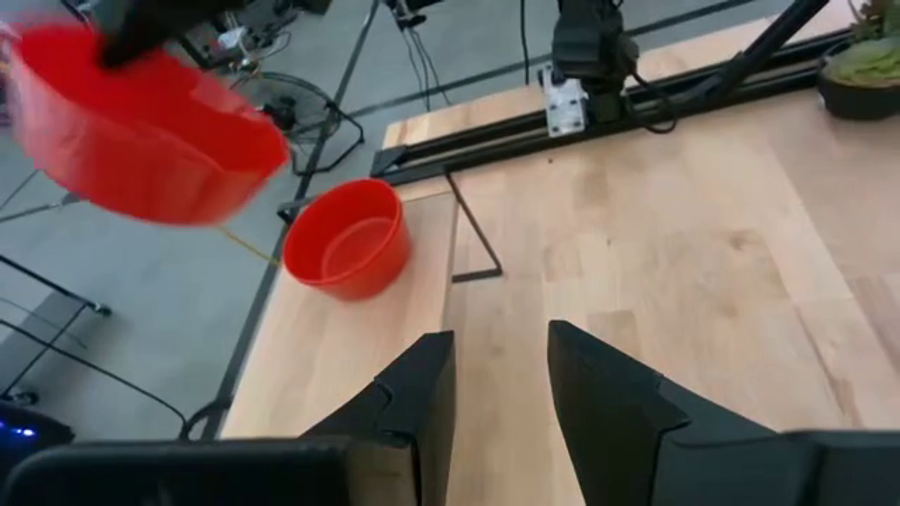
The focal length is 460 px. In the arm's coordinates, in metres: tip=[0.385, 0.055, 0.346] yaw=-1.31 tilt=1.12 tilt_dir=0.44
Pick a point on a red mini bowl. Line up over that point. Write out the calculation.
Red mini bowl: at (348, 246)
Where the gripper would land: below the image
Error right in the image ≈ -0.186 m
Error up in the image ≈ 0.246 m
Image right, in the arm's axes = (cos(yaw), sin(yaw)) = (cos(-1.31), sin(-1.31)) = (0.258, -0.966)
Image up, in the arm's axes = (-sin(yaw), cos(yaw)) = (0.966, 0.258)
Move = error right × image right + error up × image up = -0.186 × (0.258, -0.966) + 0.246 × (0.966, 0.258) = (0.190, 0.243) m
Target = tip + move = (0.385, 0.055) + (0.190, 0.243) = (0.575, 0.298) m
Distance to move = √(0.190² + 0.243²) = 0.308 m
Already lined up (within 0.02 m)? 0.308 ≥ 0.02, so no
